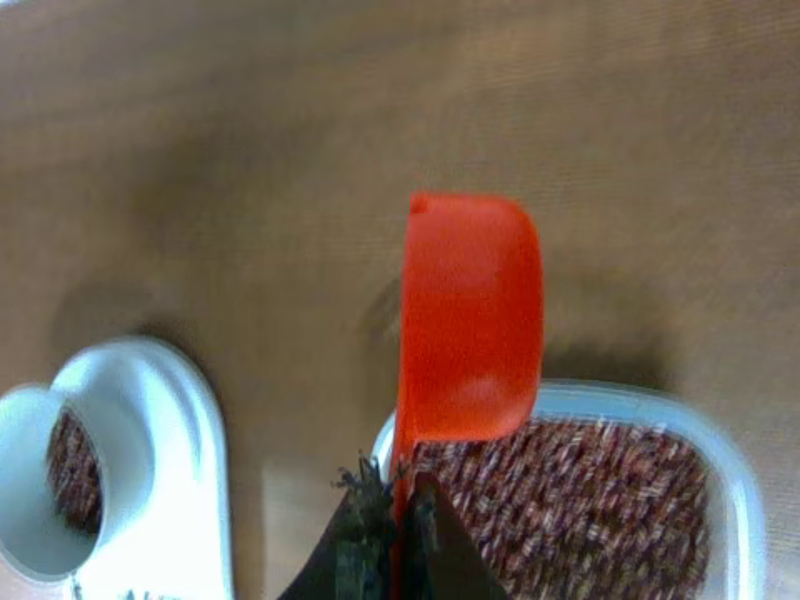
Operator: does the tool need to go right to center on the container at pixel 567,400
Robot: yes
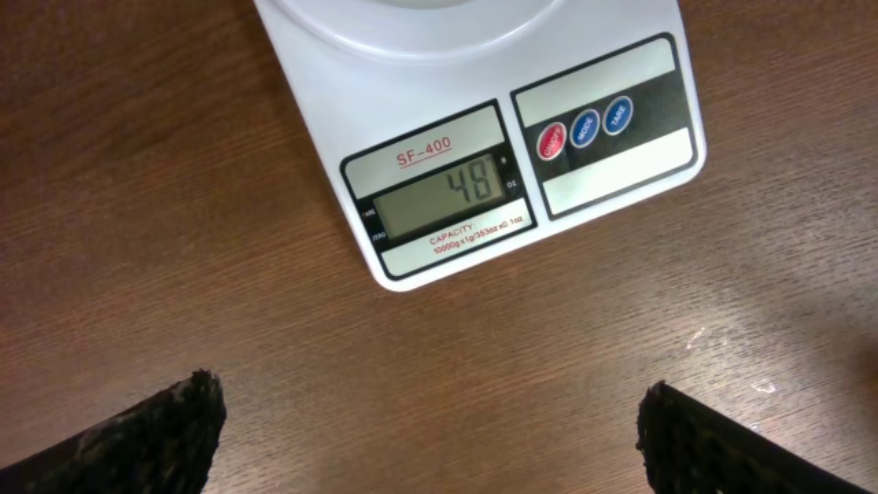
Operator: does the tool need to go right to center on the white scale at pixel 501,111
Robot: yes
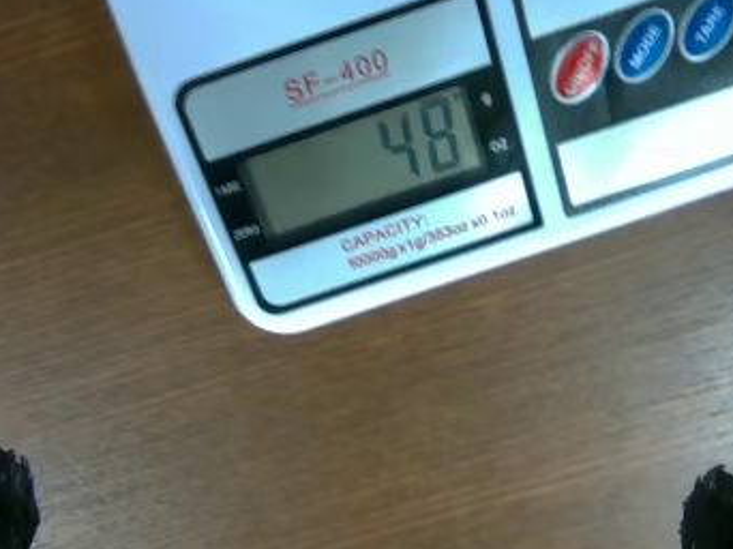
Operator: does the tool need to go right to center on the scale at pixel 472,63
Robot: yes
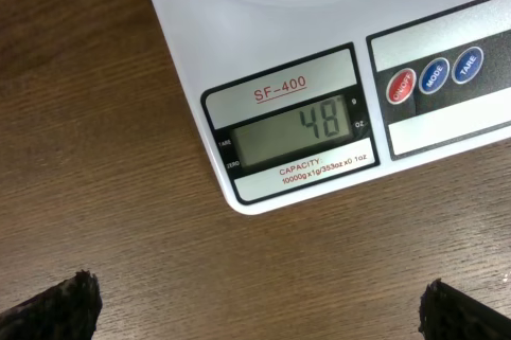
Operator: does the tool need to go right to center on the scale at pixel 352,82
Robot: yes
